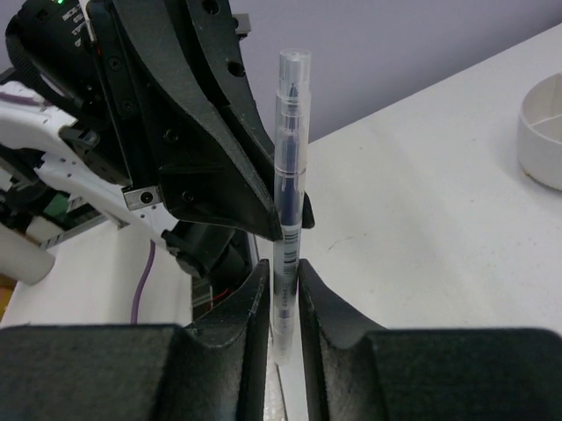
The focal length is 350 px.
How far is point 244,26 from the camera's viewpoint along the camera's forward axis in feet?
0.594

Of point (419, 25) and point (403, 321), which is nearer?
point (403, 321)

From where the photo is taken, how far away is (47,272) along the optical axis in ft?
2.547

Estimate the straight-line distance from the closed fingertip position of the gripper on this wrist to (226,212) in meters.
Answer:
0.031

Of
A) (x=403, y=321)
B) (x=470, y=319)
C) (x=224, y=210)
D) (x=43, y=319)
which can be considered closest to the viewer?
(x=224, y=210)

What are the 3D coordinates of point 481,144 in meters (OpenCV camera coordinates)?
(0.299, -0.111, 0.529)

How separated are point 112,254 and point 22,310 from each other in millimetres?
235

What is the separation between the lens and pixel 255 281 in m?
0.117

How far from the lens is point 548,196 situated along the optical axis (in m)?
0.437

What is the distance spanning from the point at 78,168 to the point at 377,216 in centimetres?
41.3

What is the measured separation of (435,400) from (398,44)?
720mm

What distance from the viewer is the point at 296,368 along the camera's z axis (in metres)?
0.429

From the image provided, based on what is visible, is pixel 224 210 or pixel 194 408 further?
pixel 224 210

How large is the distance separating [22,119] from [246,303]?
0.359 m

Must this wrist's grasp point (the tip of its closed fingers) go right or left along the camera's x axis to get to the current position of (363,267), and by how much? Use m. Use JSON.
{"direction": "right", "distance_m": 0.106}

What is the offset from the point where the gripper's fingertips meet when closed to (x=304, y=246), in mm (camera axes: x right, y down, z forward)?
(27, 30, 397)

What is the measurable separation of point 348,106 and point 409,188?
0.859 feet

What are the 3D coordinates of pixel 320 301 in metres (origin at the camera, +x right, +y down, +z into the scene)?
(0.009, 0.024, 0.098)

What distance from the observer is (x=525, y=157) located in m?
0.436

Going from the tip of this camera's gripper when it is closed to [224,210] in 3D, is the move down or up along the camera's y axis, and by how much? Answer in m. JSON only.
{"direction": "up", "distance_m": 0.020}

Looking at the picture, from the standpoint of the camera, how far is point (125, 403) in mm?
30

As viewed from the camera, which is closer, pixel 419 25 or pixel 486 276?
pixel 486 276

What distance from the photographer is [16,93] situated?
342 mm

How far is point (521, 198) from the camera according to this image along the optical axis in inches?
17.71

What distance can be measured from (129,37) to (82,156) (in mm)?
182

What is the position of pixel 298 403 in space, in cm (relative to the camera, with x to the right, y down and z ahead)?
(1.2, 22.1, 40.4)

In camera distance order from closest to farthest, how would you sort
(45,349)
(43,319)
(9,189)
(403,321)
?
(45,349)
(403,321)
(43,319)
(9,189)
